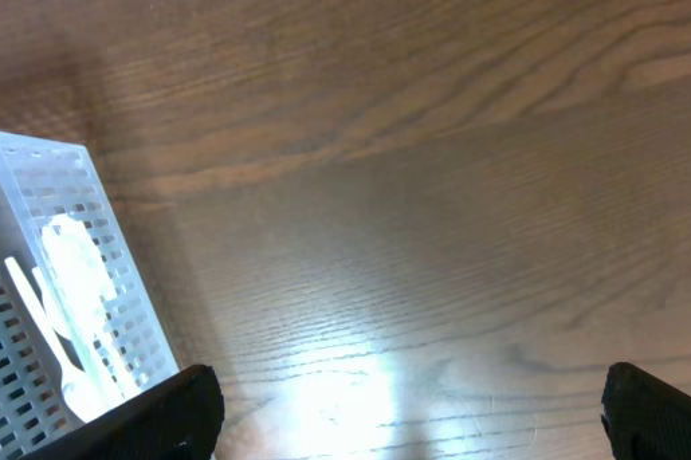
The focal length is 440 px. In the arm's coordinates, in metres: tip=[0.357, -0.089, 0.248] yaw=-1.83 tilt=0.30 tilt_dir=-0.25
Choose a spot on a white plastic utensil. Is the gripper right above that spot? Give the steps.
White plastic utensil: at (83, 400)
Going straight down, the gripper lands at: (406, 241)
Offset right in the image ≈ -0.276 m
Offset up in the image ≈ -0.137 m
Image right, in the arm's axes = (cos(yaw), sin(yaw)) = (cos(-1.83), sin(-1.83)) = (-0.256, -0.967)
Image up, in the arm's axes = (-sin(yaw), cos(yaw)) = (0.967, -0.256)
Move = offset right · image right + offset up · image up = -0.276 · (-0.256, -0.967) + (-0.137) · (0.967, -0.256) = (-0.062, 0.302) m
Target = tip + move = (0.357, -0.089) + (-0.062, 0.302) = (0.295, 0.213) m
Length of the move = √((-0.062)² + 0.302²) = 0.308 m
Lined up (within 0.02 m)? 0.308 ≥ 0.02, so no
